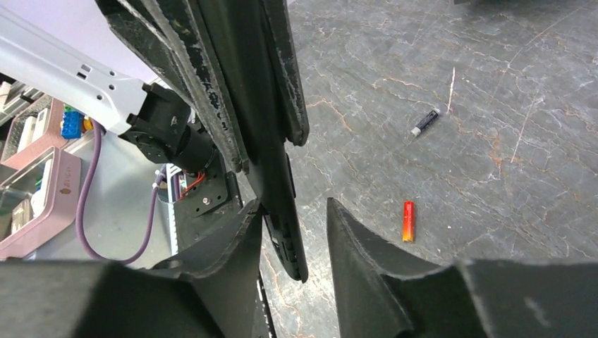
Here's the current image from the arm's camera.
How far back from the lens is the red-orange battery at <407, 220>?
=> 32.3cm.
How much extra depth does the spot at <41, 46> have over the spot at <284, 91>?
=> 21.8cm.
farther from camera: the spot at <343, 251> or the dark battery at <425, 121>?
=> The dark battery at <425, 121>.
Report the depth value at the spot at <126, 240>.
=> 50.6cm.
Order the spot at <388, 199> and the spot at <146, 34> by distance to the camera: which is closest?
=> The spot at <146, 34>.
